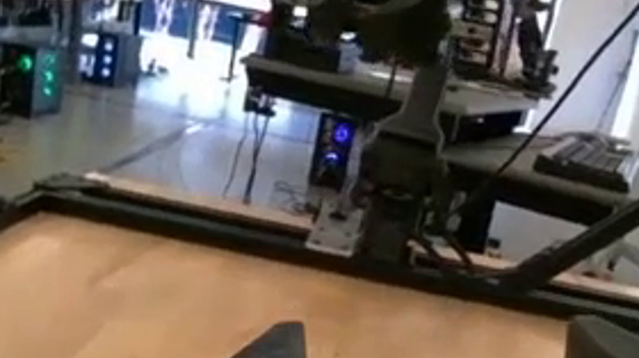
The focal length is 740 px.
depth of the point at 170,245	29.9in
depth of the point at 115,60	235.9in
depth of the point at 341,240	31.8in
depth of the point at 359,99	53.2in
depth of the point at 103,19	234.9in
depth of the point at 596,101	210.1in
